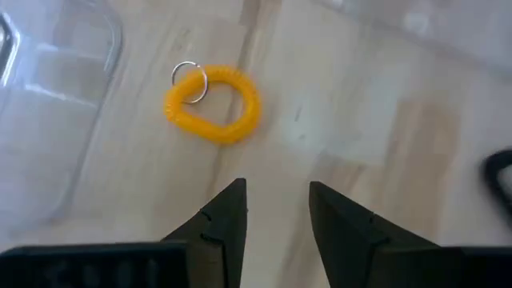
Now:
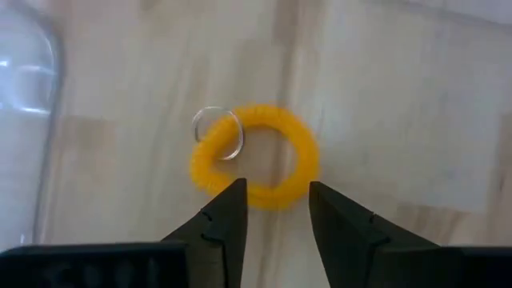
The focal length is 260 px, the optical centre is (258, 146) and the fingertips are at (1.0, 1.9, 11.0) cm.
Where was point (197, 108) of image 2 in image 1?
[176, 62]
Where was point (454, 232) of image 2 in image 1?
[356, 181]
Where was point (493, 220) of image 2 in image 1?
[386, 175]
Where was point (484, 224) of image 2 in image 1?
[380, 177]
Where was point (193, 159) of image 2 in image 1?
[167, 100]
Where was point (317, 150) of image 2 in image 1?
[261, 105]
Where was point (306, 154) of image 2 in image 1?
[252, 107]
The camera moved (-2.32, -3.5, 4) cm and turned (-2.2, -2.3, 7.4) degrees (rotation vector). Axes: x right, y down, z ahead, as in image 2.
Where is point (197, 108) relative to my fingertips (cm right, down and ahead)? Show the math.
Match in image 1: (176, 62)
Lens distortion: small
Corrected for the turn = (176, 62) rotated by (2.2, 2.3, -7.4) degrees = (176, 63)
Parallax in y = 63 - 108 = -45 px
Pixels from centre = 63 - 146 = -83 px
Depth = (focal length × move down - pixels from centre × move ahead) / parallax = (260 × (-3.5) - (-83) × 4) / (-45) = (-910 - (-332)) / (-45) = -578 / (-45) = 12.8 cm
Right of the camera = (x - centre x) × depth / focal length = (197 - 258) × 12.8 / 260 = -3.0 cm
Down from the camera = (y - centre y) × depth / focal length = (108 - 146) × 12.8 / 260 = -1.9 cm
From the fingertips = (right, down, depth) - fingertips = (-3.0, -1.9, 12.8) - (1.0, 1.9, 11.0) = (-4.0, -3.8, 1.8) cm
If I closed now, would that point be between the fingertips? no
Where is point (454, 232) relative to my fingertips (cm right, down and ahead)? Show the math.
Match in image 1: (356, 181)
Lens distortion: small
Corrected for the turn = (356, 181) rotated by (2.2, 2.3, -7.4) degrees = (371, 158)
Parallax in x = 371 - 454 = -83 px
Pixels from centre = 371 - 258 = 113 px
Depth = (focal length × move right - pixels from centre × move ahead) / parallax = (260 × (-2.32) - 113 × 4) / (-83) = (-603.2 - 452) / (-83) = -1055.2 / (-83) = 12.7 cm
Right of the camera ≈ 9.7 cm
Down from the camera ≈ 4.3 cm
From the fingertips = (right, down, depth) - fingertips = (9.7, 4.3, 12.7) - (1.0, 1.9, 11.0) = (8.7, 2.4, 1.7) cm
If I closed now, would that point be between the fingertips? no
